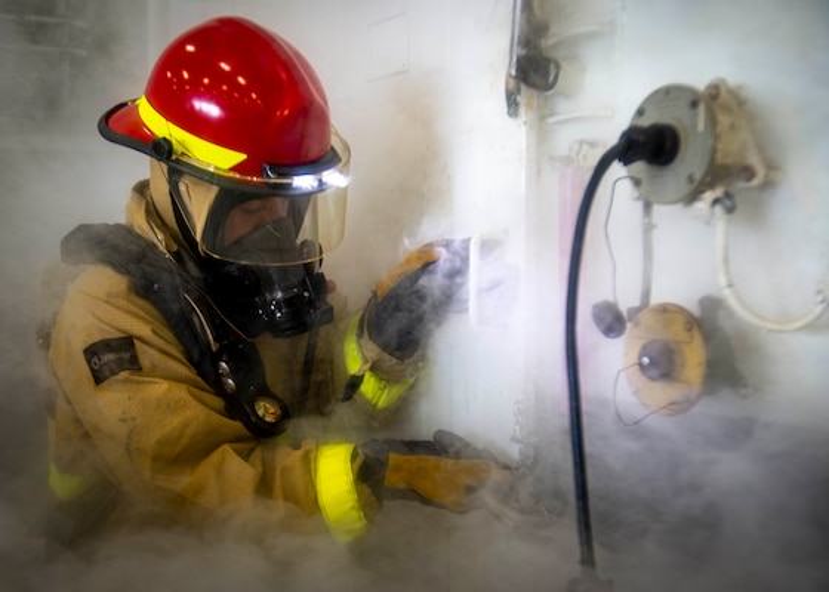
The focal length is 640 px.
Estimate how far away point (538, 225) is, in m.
0.946
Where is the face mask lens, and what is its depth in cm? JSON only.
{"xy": [255, 219], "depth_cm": 108.7}
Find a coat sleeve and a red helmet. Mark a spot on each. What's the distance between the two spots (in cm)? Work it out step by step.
Coat sleeve: pixel (172, 418), depth ~ 94.2 cm
Red helmet: pixel (237, 126), depth ~ 99.1 cm
Gap in the image plane ~ 44.8 cm
Depth gap = 99.1 - 94.2 = 4.9 cm
Distance = sqrt(gap in the image plane**2 + depth gap**2) = sqrt(44.8**2 + 4.9**2) = 45.1 cm
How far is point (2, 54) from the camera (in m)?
1.218
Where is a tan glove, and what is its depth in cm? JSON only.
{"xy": [433, 471], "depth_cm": 103.4}
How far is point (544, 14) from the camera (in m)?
0.885
